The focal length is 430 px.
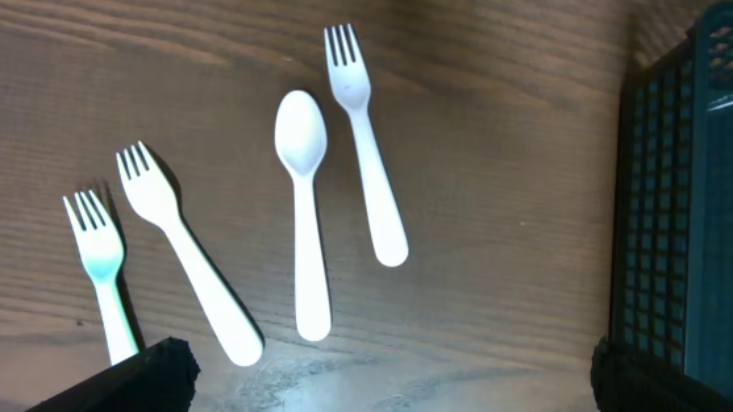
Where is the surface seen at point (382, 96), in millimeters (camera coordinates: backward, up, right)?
(-291, 74, 11)

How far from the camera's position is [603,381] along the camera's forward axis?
0.284 feet

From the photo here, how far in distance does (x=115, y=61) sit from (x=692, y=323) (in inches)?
14.56

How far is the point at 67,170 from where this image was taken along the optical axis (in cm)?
28.2

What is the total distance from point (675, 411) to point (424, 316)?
8.80 inches

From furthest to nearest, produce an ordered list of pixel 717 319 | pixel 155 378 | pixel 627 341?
pixel 717 319 → pixel 627 341 → pixel 155 378

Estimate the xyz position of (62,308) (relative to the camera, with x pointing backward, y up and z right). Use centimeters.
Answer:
(-27.8, -6.5, -19.2)

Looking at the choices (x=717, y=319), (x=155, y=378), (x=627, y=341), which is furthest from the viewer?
(x=717, y=319)

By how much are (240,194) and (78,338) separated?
0.136 meters

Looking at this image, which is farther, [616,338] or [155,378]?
[616,338]

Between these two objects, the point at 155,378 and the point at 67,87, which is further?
the point at 67,87

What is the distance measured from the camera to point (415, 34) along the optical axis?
0.293 metres

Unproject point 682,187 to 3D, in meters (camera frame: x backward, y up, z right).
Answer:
(-0.219, 0.010, 0.170)

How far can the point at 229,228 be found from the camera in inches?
11.16

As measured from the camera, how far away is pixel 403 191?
0.288m

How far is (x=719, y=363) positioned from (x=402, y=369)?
223 mm

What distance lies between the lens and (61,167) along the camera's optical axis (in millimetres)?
282

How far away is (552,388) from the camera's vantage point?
0.930 feet

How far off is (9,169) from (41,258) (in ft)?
0.198

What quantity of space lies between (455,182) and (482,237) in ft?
0.137

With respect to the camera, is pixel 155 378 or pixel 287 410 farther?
pixel 287 410

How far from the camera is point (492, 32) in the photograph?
295mm

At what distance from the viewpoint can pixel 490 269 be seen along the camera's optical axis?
0.287m
